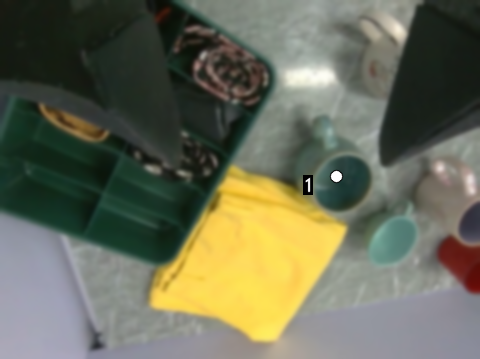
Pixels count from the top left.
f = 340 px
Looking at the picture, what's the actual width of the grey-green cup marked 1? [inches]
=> approx. 4.5 in
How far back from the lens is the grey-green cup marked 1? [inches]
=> approx. 21.1 in
